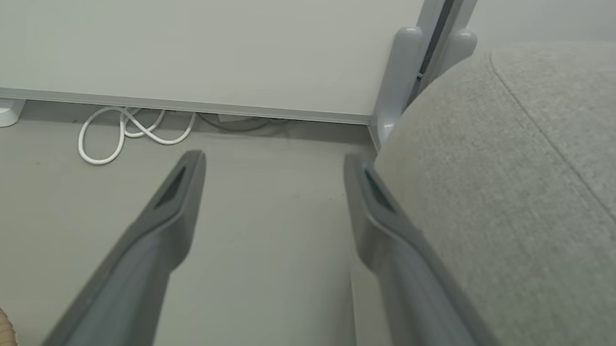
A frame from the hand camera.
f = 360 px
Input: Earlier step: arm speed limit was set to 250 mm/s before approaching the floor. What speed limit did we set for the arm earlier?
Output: The arm speed limit was set to 250 mm/s.
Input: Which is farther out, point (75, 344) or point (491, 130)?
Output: Point (491, 130)
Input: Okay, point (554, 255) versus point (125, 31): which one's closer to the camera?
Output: Point (554, 255)
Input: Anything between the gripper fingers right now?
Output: No, they're open and empty
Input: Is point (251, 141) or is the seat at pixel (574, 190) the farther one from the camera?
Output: Point (251, 141)
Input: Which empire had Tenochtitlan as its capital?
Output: The Aztec Empire
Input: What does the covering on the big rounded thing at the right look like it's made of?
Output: Grey woven fabric
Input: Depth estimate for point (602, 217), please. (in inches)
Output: 5.2 inches
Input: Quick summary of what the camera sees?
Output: Two open grey gripper fingers point over a grey floor, with a looped white cable by a pale panel and a rounded grey upholstered piece on the right.
